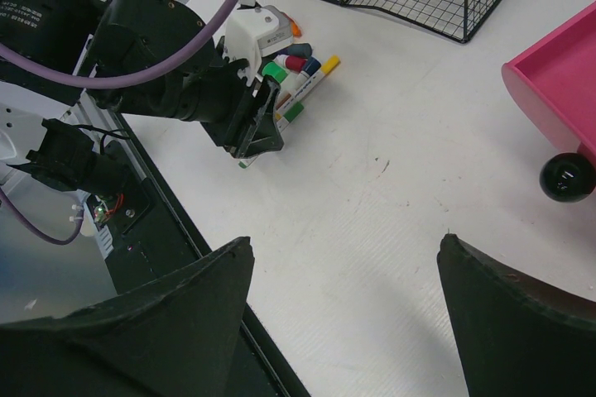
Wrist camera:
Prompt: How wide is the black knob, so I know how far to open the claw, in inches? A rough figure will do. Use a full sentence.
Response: The breadth of the black knob is about 1 inch.

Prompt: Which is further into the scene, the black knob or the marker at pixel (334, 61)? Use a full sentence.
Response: In terms of distance to the camera, between the black knob and the marker at pixel (334, 61) the larger belongs to the marker.

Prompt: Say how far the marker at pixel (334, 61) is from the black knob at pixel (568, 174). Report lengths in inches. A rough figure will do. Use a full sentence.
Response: The distance separating the marker at pixel (334, 61) and the black knob at pixel (568, 174) is roughly 15 inches.

